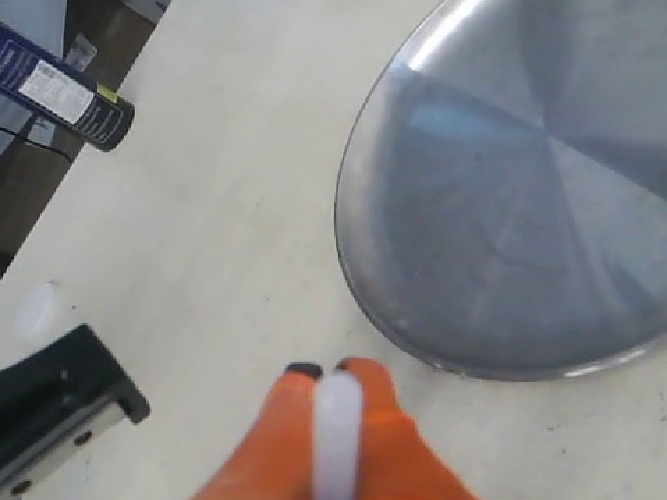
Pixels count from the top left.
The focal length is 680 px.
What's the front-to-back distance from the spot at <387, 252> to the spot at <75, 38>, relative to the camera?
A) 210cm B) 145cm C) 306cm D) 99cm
B)
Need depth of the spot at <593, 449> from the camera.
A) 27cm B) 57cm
A)
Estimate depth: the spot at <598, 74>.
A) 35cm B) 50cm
A)
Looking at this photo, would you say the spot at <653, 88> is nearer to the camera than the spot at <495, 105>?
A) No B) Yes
B)
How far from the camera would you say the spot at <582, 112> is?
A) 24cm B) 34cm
B)
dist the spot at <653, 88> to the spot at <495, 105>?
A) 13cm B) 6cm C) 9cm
C)
